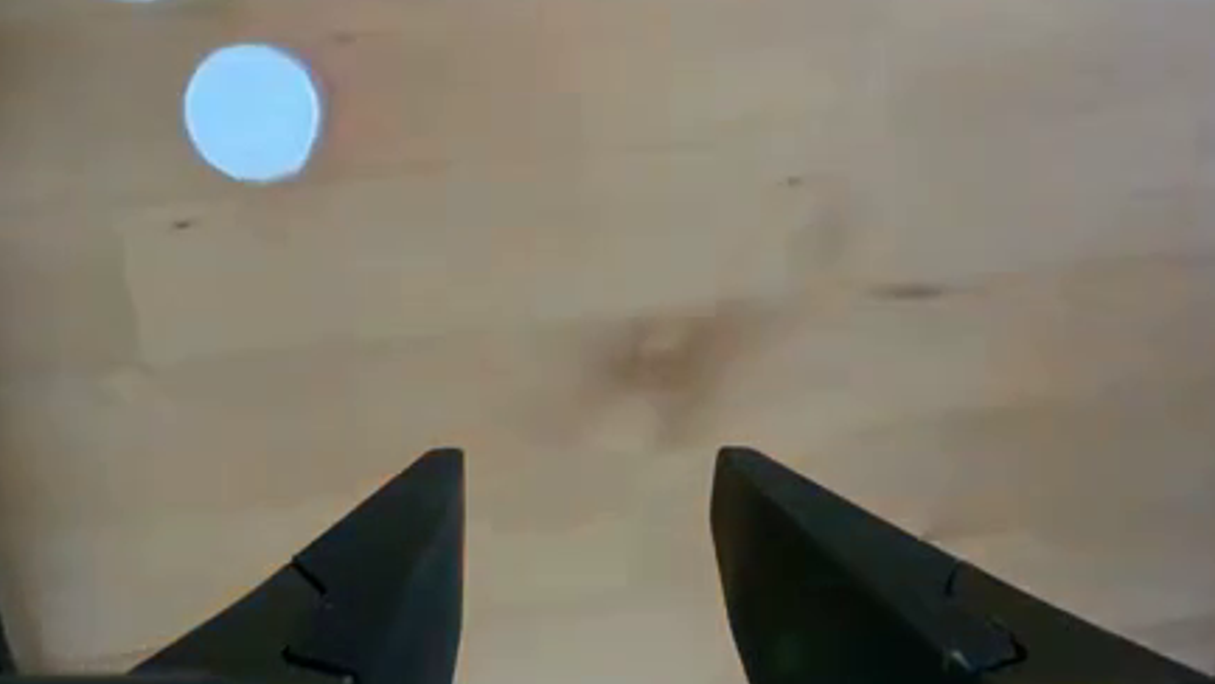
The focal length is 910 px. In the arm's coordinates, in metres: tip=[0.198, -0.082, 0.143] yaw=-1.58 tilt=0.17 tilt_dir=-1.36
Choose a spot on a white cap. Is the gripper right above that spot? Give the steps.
White cap: at (251, 91)
Spot straight below the gripper: (446, 236)
Error right in the picture ≈ -0.044 m
Error up in the picture ≈ 0.043 m
Picture right, in the arm's axes = (cos(yaw), sin(yaw)) = (cos(-1.58), sin(-1.58)) = (-0.009, -1.000)
Picture up, in the arm's axes = (-sin(yaw), cos(yaw)) = (1.000, -0.009)
Move = error right × picture right + error up × picture up = -0.044 × (-0.009, -1.000) + 0.043 × (1.000, -0.009) = (0.043, 0.044) m
New position = tip + move = (0.198, -0.082) + (0.043, 0.044) = (0.241, -0.038) m
Length of the move = √(0.043² + 0.044²) = 0.062 m
Lined up (within 0.02 m)? 0.062 ≥ 0.02, so no
